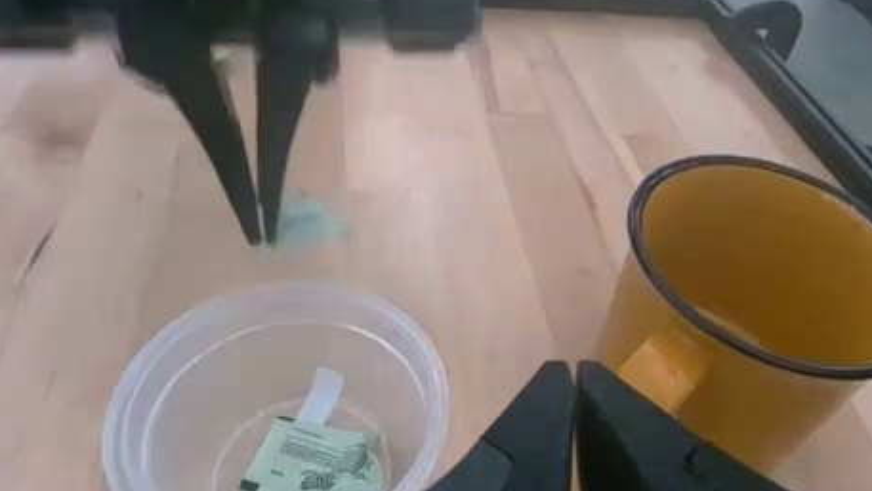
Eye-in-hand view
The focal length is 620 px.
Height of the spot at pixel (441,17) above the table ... 125 mm
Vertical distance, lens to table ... 232 mm
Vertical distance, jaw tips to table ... 141 mm
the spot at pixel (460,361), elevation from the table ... 0 mm
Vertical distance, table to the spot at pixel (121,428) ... 53 mm
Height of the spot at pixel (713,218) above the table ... 71 mm
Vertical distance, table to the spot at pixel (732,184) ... 86 mm
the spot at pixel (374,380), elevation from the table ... 20 mm
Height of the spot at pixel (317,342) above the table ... 30 mm
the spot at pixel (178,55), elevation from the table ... 114 mm
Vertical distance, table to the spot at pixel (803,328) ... 41 mm
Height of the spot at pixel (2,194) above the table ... 0 mm
